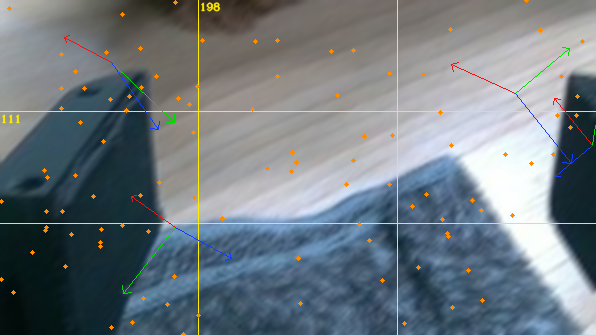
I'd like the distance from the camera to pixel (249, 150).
Approx. 22.5 centimeters
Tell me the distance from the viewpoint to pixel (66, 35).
Approx. 24.9 centimeters
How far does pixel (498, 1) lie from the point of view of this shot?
Approx. 29.2 centimeters
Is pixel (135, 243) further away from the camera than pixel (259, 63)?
No
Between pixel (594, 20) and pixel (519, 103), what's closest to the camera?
Pixel (519, 103)
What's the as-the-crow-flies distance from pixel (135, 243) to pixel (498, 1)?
Approx. 23.9 centimeters
